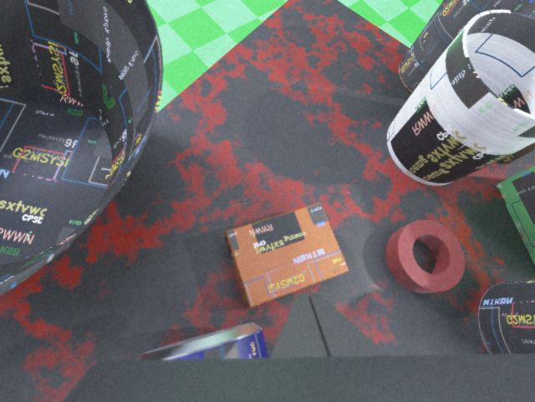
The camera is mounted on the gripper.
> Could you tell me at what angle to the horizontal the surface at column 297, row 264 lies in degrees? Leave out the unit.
0
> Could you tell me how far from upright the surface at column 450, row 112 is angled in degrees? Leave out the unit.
1
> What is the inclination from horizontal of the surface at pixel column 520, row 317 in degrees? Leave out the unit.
90
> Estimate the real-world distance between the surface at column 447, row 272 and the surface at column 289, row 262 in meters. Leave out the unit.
0.127
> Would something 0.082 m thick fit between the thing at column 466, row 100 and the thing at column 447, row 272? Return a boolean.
false
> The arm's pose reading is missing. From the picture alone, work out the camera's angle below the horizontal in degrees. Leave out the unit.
68
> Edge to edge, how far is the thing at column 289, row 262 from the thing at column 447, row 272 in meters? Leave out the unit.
0.045
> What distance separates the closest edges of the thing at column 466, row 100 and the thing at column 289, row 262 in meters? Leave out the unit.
0.097
